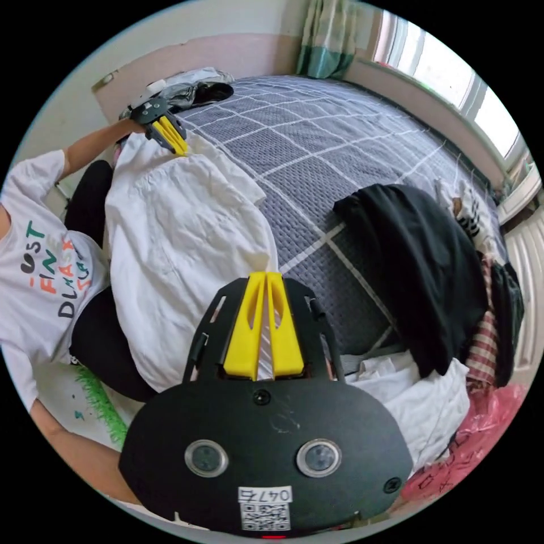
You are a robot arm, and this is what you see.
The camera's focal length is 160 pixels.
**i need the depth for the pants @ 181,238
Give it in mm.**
Estimated at 201 millimetres.

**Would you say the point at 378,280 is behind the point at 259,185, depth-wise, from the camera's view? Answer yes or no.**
No.

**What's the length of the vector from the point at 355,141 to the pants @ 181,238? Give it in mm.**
Straight line: 544 millimetres.

